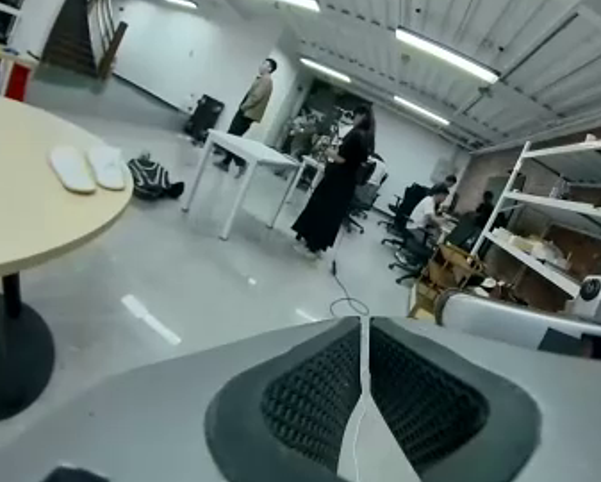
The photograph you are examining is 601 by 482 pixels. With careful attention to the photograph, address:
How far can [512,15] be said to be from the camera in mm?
1337

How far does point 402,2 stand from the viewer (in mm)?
2125

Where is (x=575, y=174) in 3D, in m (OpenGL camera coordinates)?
(2.369, 0.483, -1.539)

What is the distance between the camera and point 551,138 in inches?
93.91

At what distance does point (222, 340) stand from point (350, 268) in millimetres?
1754

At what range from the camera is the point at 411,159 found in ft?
15.02

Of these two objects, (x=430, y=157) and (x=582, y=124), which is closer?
(x=582, y=124)

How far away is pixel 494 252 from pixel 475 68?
2.23 m

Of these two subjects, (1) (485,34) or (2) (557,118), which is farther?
(2) (557,118)

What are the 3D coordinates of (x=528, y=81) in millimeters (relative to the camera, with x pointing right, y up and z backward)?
(2668, 1841, -2083)

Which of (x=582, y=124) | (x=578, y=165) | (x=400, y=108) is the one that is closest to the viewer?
(x=578, y=165)

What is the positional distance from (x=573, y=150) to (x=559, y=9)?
1.20 metres

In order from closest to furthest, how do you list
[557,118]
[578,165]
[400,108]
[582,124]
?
[578,165], [582,124], [557,118], [400,108]

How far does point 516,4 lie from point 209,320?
10.707 feet

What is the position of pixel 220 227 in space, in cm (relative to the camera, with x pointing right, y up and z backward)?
(-74.6, 11.2, -255.2)

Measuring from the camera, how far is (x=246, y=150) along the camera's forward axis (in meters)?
2.13

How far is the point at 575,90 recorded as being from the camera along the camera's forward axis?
1.64 m

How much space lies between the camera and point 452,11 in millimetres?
1806

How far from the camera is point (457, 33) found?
6.844 ft

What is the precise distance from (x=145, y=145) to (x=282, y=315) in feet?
10.57

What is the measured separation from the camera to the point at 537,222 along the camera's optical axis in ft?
7.08

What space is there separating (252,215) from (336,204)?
114.1cm

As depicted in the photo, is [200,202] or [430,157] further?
[430,157]
